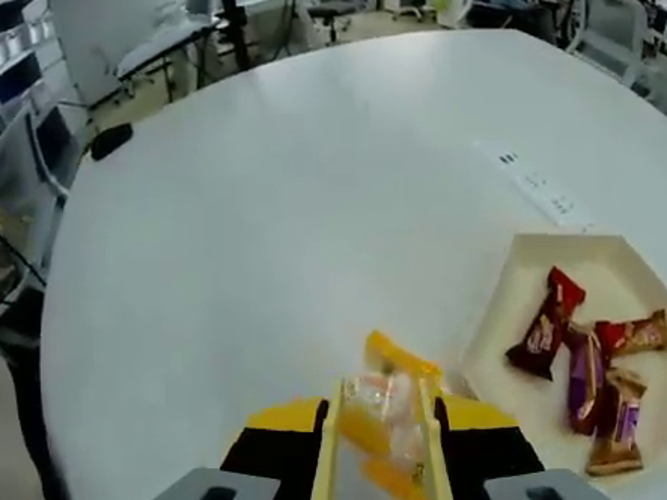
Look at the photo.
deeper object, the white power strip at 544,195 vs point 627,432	the white power strip at 544,195
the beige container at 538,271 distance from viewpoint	8.4 in
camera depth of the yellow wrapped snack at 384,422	6.5 in
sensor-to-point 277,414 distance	3.4 in
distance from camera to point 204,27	21.5 in
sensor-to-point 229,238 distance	11.3 in
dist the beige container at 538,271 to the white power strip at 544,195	4.3 in
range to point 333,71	19.5 in
